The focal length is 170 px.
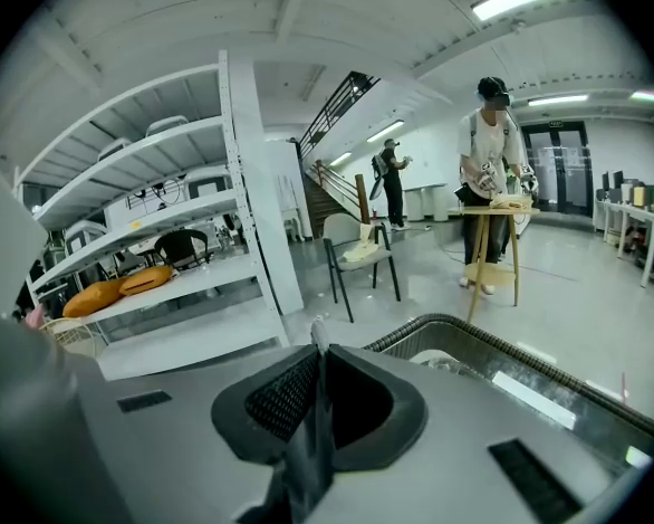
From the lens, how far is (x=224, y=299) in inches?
54.79

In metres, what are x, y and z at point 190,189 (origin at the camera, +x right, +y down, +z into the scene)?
(-0.839, -0.451, 0.820)

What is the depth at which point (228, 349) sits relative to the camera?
89.6cm

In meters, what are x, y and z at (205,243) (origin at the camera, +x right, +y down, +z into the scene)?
(-1.237, -0.197, 1.499)

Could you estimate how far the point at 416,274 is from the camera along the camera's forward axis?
1.724 metres

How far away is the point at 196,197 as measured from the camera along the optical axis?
2.793 ft

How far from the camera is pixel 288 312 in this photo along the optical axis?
1.496 m

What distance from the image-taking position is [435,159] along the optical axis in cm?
291.9

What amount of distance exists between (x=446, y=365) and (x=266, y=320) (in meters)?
1.182

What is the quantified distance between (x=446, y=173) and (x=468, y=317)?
10.669 ft

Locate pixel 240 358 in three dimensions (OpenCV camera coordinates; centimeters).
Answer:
(-60.9, 68.0, 101.7)

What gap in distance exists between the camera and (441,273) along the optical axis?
162.8cm

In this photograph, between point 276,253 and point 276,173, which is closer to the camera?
point 276,253

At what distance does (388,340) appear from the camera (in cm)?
18.8

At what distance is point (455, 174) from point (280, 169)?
11.504 ft

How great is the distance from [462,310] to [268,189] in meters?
1.749

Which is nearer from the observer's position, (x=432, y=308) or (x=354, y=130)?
(x=432, y=308)

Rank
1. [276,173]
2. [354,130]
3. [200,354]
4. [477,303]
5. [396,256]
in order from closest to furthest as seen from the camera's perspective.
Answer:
1. [200,354]
2. [477,303]
3. [396,256]
4. [276,173]
5. [354,130]

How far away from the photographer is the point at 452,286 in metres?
1.354

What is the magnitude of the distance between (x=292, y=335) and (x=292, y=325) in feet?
0.387

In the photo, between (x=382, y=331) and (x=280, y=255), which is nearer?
(x=382, y=331)

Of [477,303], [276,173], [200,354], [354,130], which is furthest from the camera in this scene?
[354,130]

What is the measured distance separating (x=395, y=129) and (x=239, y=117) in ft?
13.468
